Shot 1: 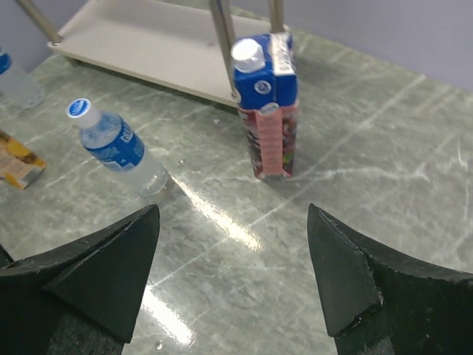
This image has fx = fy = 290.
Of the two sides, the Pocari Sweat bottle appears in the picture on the left.
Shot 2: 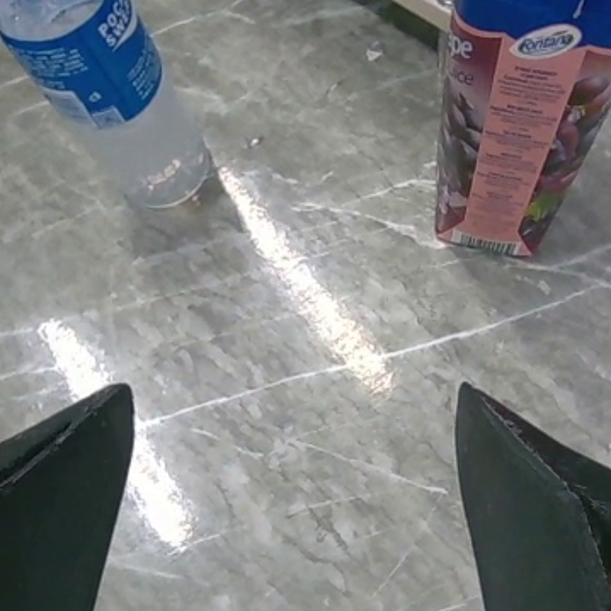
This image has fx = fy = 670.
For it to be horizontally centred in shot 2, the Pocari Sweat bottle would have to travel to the right.
